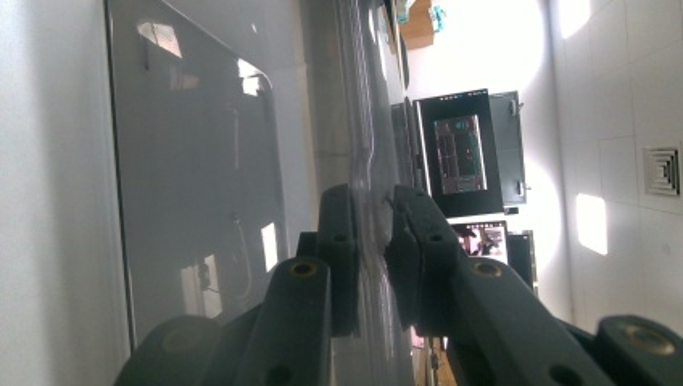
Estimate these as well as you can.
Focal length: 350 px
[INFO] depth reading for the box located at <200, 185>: 0.19m
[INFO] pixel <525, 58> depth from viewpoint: 3.94m
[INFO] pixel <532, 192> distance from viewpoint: 3.99m
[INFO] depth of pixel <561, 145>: 3.85m
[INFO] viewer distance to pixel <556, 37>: 3.80m
